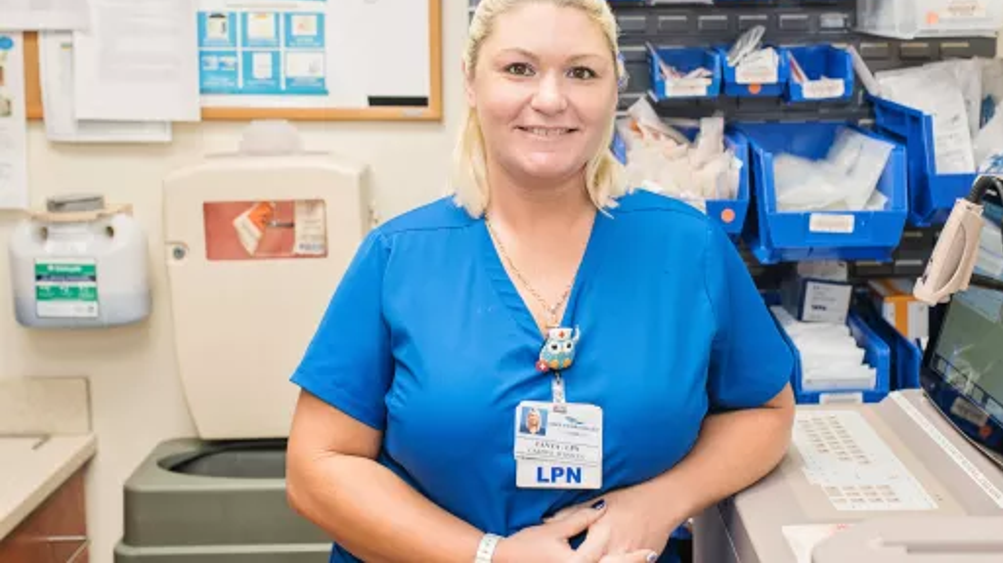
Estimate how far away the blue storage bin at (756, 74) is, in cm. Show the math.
Opposite edges: (722, 71), (787, 71)
Physical span ~ 13.5 cm
Apparent span = 787 - 722 = 65 px
Focal length ~ 1130 px
Depth = focal length * physical span / apparent span = 1130 * 13.5 / 65 = 234.7 cm
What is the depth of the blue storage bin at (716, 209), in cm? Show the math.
Opposite edges: (615, 133), (746, 220)
Physical span ~ 31.5 cm
Apparent span = sqrt((746 - 615)**2 + (220 - 133)**2) = 157 px
Depth = focal length * physical span / apparent span = 1130 * 31.5 / 157 = 226.7 cm
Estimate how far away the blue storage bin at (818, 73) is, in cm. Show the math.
Opposite edges: (788, 75), (854, 75)
Physical span ~ 13.8 cm
Apparent span = 854 - 788 = 66 px
Depth = focal length * physical span / apparent span = 1130 * 13.8 / 66 = 236.3 cm
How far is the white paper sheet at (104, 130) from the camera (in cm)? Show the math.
Opposite edges: (43, 122), (171, 122)
Physical span ~ 28.8 cm
Apparent span = 171 - 43 = 128 px
Depth = focal length * physical span / apparent span = 1130 * 28.8 / 128 = 254.2 cm
